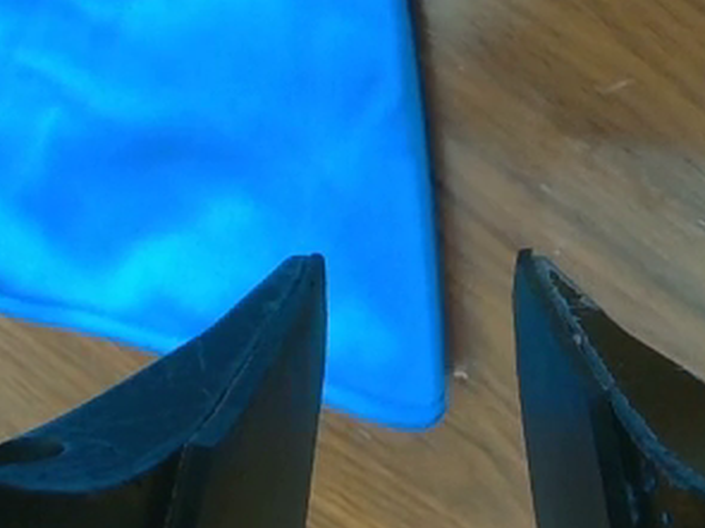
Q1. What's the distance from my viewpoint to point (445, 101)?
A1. Maybe 17.5 cm.

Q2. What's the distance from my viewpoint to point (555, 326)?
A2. Maybe 11.1 cm.

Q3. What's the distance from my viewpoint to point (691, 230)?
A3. Maybe 17.0 cm.

